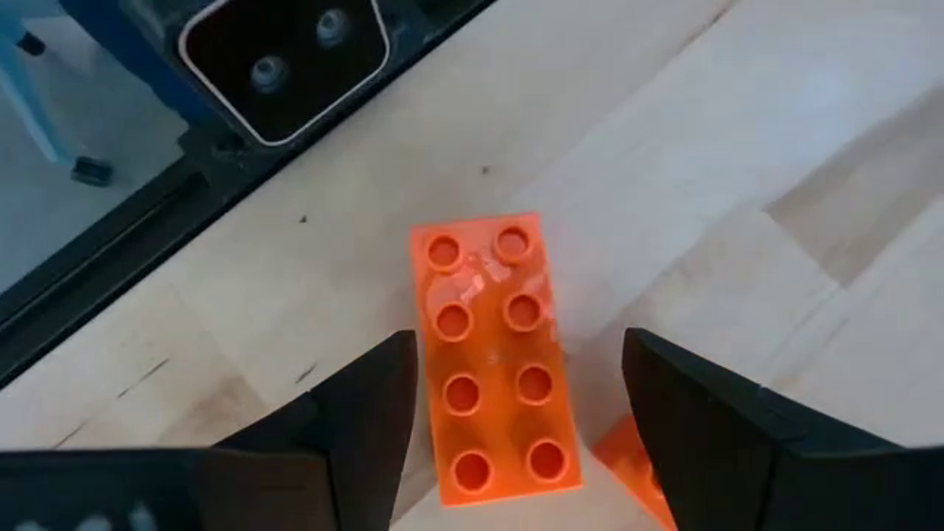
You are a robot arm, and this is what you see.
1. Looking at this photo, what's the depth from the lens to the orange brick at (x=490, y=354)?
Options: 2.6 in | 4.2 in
4.2 in
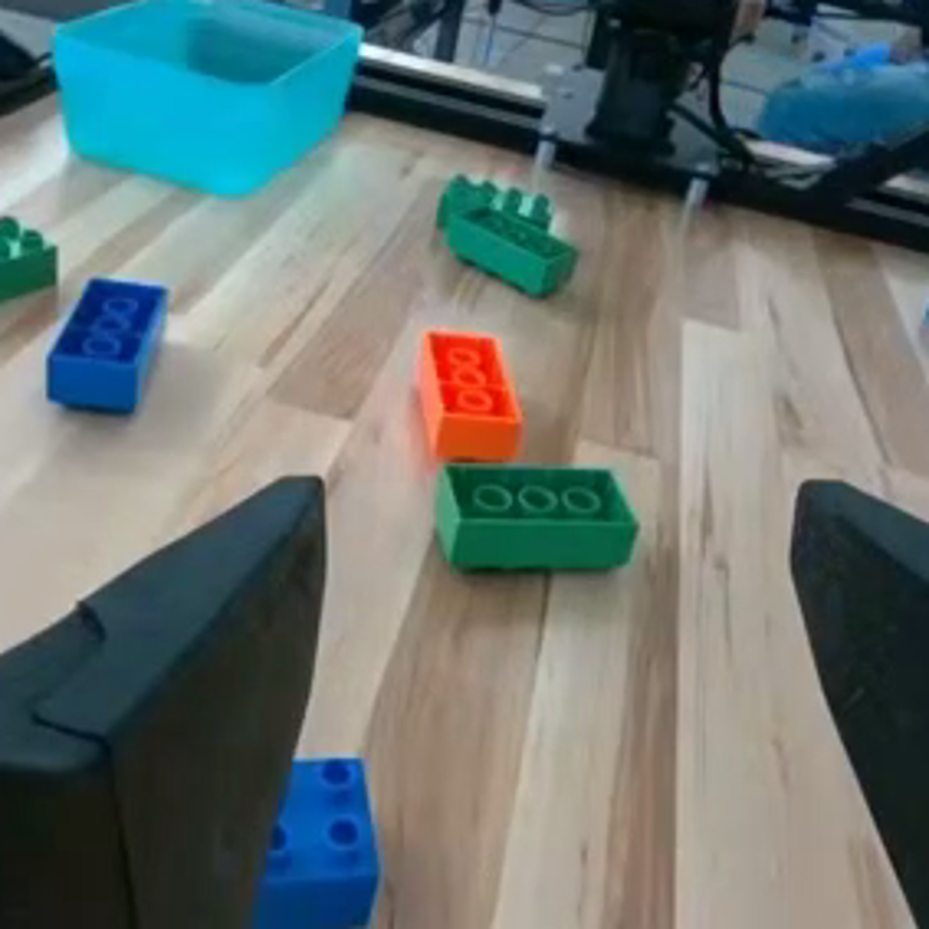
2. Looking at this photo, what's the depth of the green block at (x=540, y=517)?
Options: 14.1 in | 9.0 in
14.1 in
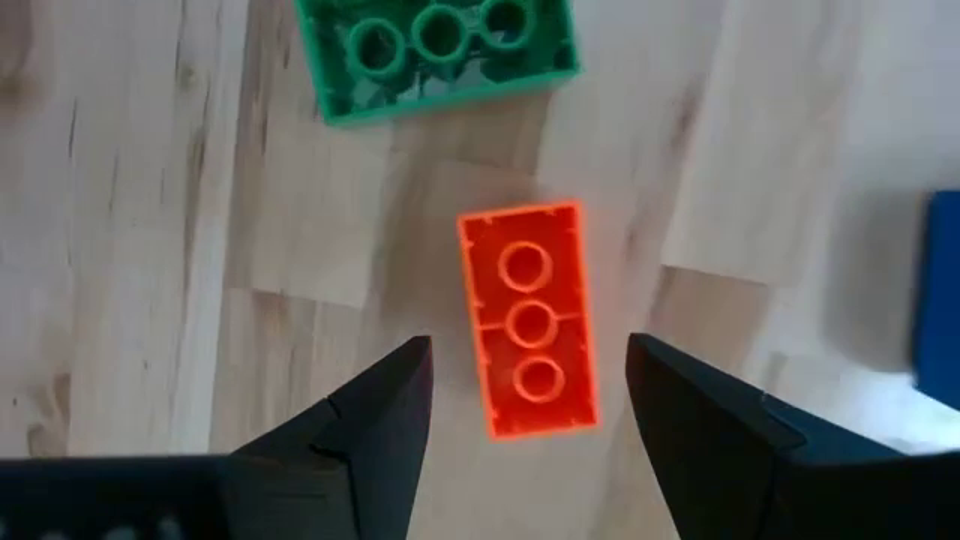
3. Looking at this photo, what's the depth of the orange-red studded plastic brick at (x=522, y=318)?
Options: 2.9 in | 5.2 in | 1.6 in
5.2 in
